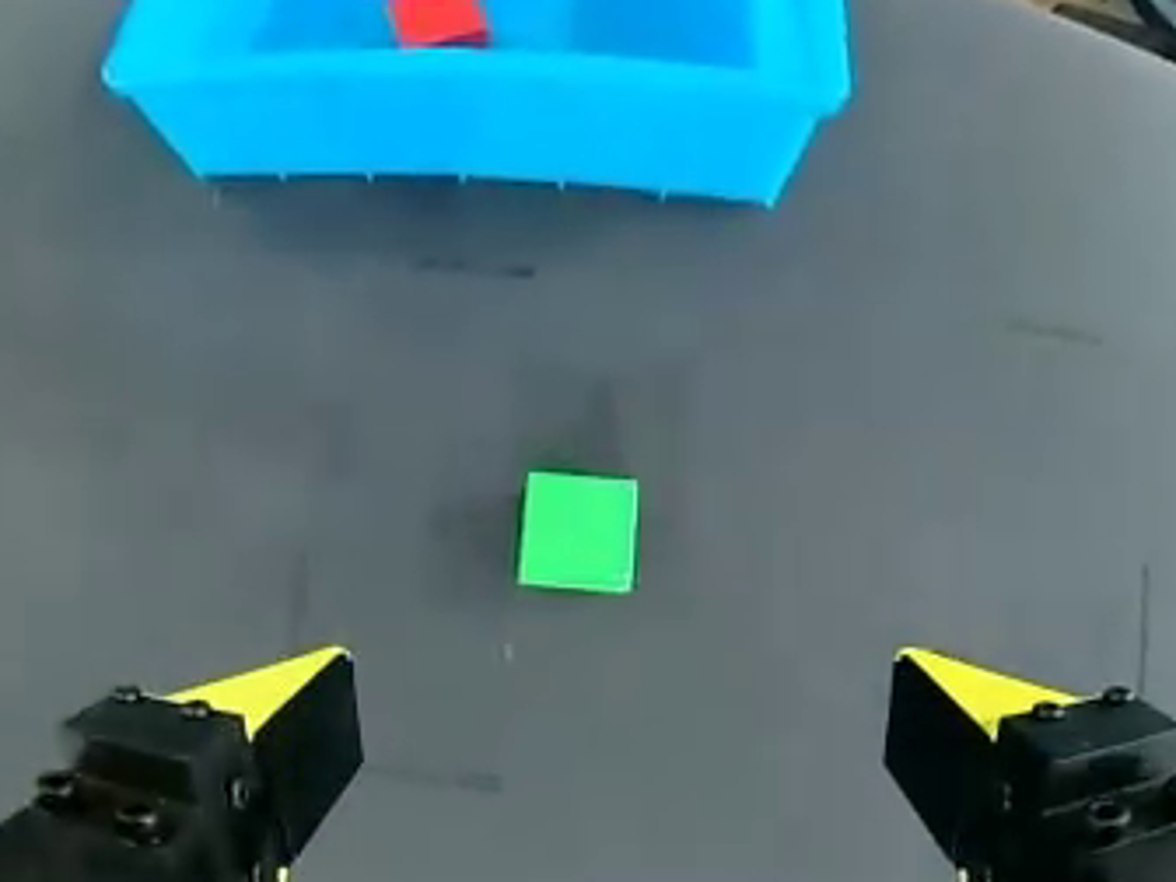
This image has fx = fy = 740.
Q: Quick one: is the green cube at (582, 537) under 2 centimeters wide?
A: No
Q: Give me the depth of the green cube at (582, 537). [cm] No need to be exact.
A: About 19 centimeters
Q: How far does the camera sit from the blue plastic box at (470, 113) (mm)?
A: About 200 millimeters
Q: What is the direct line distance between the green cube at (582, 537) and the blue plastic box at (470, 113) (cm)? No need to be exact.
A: About 12 centimeters
